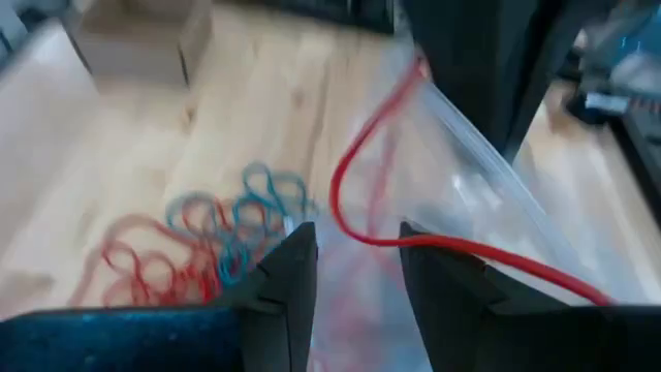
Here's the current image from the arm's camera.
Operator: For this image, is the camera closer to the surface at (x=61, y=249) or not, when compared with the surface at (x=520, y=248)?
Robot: Yes
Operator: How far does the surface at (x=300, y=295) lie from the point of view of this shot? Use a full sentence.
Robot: The distance from the camera to the surface at (x=300, y=295) comes out to 7.2 cm.
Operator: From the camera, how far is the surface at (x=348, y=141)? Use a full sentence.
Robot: From the lens, the surface at (x=348, y=141) is about 36.6 cm away.
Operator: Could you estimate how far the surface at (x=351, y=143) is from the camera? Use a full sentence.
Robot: Measured from the camera, the surface at (x=351, y=143) is 36.5 cm away.
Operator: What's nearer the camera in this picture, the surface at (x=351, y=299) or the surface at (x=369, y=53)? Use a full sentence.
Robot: Depth-wise, of the surface at (x=351, y=299) and the surface at (x=369, y=53), the nearer is the surface at (x=351, y=299).
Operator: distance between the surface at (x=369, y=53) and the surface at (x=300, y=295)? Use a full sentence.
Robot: A string stretched from the surface at (x=369, y=53) to the surface at (x=300, y=295) would measure 43.5 cm.
